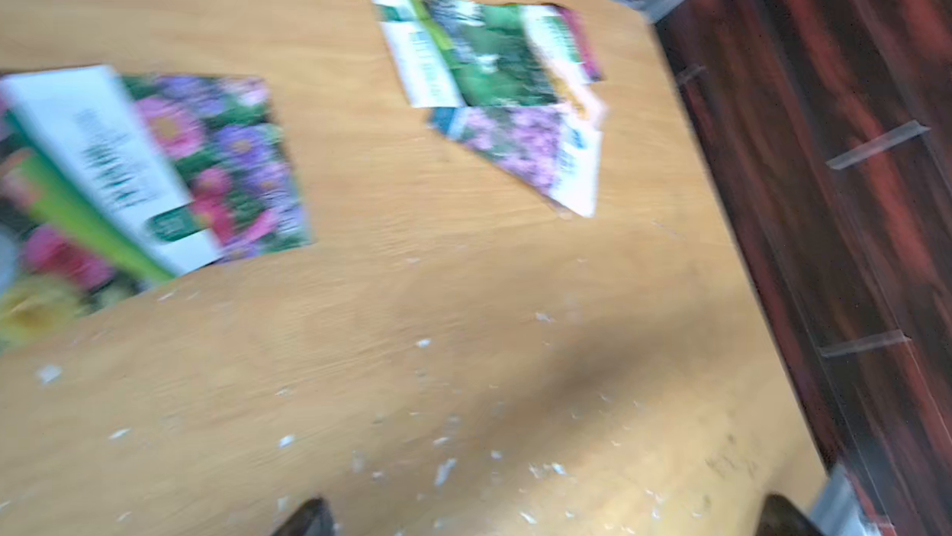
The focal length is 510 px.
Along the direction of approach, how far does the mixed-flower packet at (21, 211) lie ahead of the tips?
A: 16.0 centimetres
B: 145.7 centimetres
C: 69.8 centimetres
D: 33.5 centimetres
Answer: A
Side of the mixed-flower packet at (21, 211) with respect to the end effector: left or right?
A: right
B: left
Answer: B
